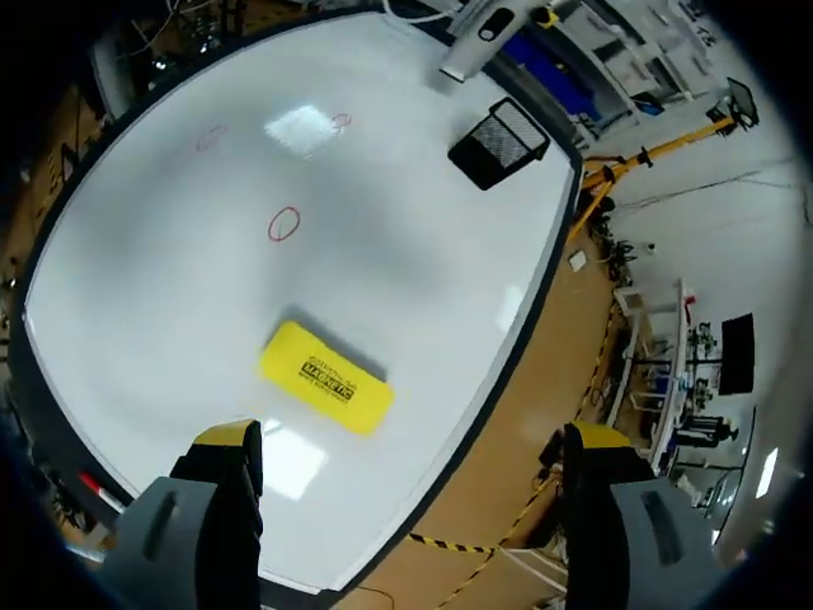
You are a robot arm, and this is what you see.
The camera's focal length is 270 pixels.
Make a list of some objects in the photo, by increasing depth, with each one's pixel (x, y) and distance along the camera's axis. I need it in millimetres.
1. yellow magnetic whiteboard eraser: [295, 360]; 189 mm
2. black mesh pen holder: [508, 139]; 241 mm

